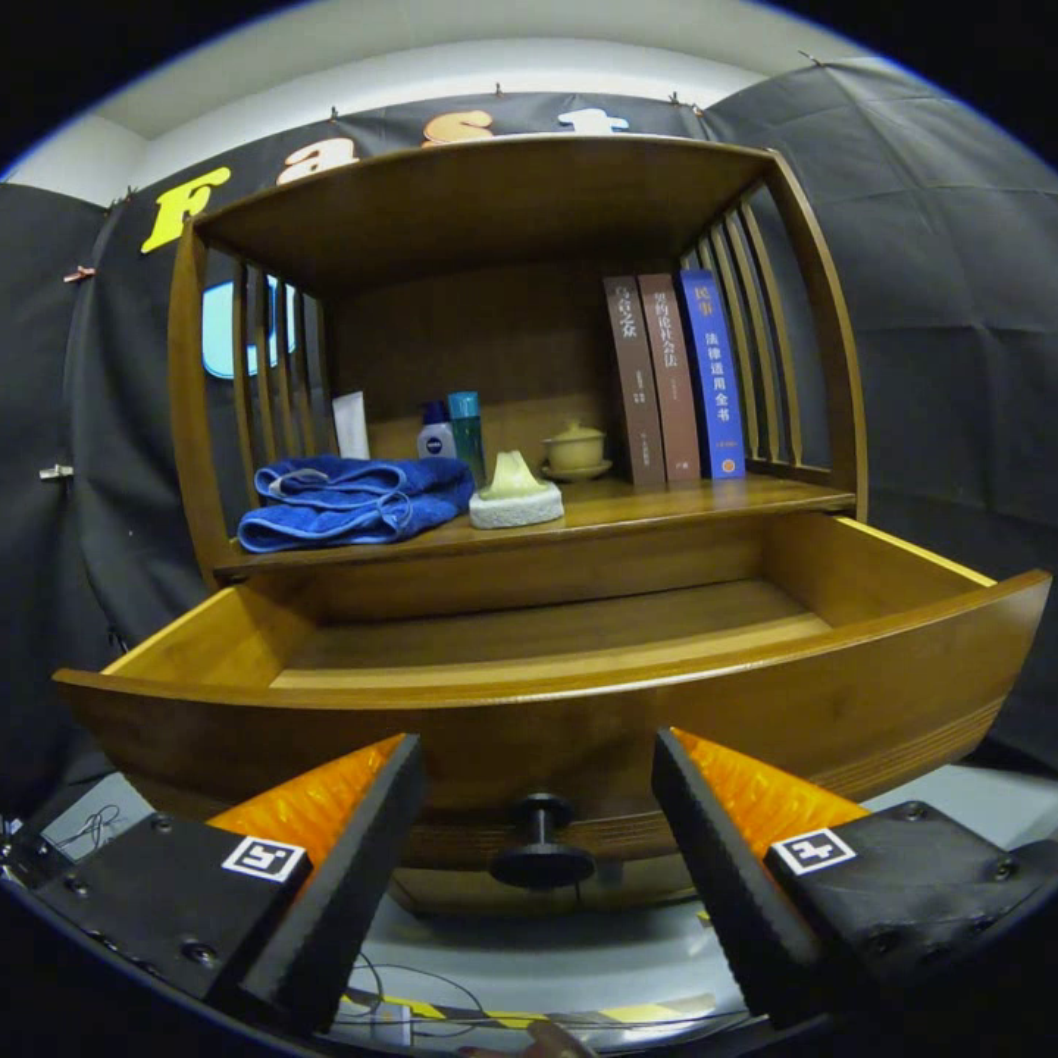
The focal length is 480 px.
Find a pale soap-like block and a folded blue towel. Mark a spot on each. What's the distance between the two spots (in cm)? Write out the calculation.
Pale soap-like block: pixel (515, 484), depth ~ 36.8 cm
Folded blue towel: pixel (351, 501), depth ~ 37.7 cm
Gap in the image plane ~ 13.7 cm
Depth gap = 37.7 - 36.8 = 0.9 cm
Distance = sqrt(gap in the image plane**2 + depth gap**2) = sqrt(13.7**2 + 0.9**2) = 13.7 cm
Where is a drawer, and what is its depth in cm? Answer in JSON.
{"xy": [559, 689], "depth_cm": 14.4}
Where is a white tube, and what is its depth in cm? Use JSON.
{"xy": [351, 425], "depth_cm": 57.6}
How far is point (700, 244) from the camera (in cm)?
48.4
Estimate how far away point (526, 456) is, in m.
0.67
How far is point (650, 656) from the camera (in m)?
0.37
